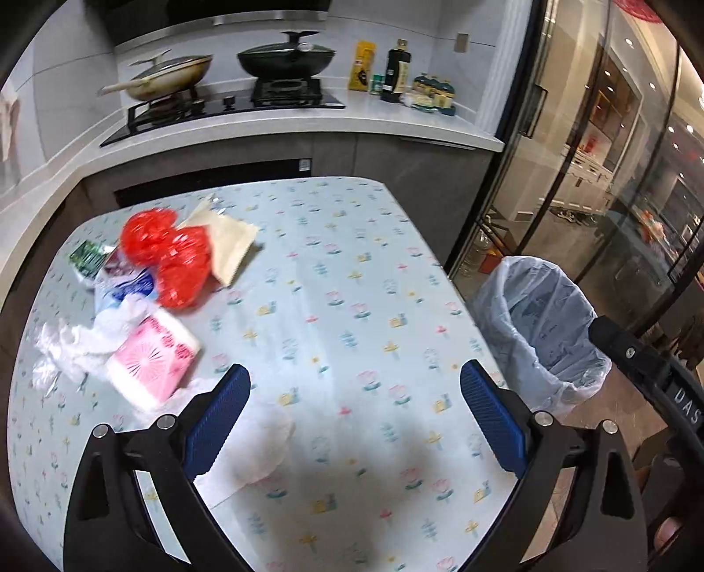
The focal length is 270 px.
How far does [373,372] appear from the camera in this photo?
0.788 ft

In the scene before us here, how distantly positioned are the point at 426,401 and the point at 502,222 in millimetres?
2212

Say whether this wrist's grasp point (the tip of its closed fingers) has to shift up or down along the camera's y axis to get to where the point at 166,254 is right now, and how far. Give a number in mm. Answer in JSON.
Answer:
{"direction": "up", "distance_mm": 67}

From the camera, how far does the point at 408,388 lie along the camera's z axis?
23.3cm

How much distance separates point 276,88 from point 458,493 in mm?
1044

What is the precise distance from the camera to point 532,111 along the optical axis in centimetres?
63.9

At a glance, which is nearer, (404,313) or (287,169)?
(404,313)

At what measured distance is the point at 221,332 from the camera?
245 mm

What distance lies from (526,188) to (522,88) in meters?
1.477

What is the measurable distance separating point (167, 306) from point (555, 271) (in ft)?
1.868

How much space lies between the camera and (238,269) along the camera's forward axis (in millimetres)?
303

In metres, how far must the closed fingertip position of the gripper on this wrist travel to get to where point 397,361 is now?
0.132

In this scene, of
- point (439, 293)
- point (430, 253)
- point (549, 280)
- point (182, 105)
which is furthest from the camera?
point (182, 105)

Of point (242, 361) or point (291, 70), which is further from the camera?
point (291, 70)

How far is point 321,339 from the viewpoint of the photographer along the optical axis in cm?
25.7

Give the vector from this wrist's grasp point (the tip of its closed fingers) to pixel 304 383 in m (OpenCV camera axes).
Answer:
(-0.042, 0.051, 0.094)

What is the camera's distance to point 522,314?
47.4 centimetres

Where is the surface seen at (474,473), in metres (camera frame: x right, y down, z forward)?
(0.108, 0.166, 0.179)

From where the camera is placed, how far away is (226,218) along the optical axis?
0.925ft

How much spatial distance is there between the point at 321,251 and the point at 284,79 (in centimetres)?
70.4

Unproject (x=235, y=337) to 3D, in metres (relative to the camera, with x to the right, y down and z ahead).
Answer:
(-0.116, 0.051, 0.245)

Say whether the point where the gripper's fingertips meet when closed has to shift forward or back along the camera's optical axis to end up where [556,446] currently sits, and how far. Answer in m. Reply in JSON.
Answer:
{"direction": "back", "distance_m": 0.081}

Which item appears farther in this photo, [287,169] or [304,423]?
[287,169]

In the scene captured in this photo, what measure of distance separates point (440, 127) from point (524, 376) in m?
0.700

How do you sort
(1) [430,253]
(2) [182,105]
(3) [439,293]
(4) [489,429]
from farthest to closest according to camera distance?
1. (2) [182,105]
2. (1) [430,253]
3. (3) [439,293]
4. (4) [489,429]

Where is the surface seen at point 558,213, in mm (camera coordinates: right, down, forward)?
(2273, -798, 2284)

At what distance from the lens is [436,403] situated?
0.224 meters
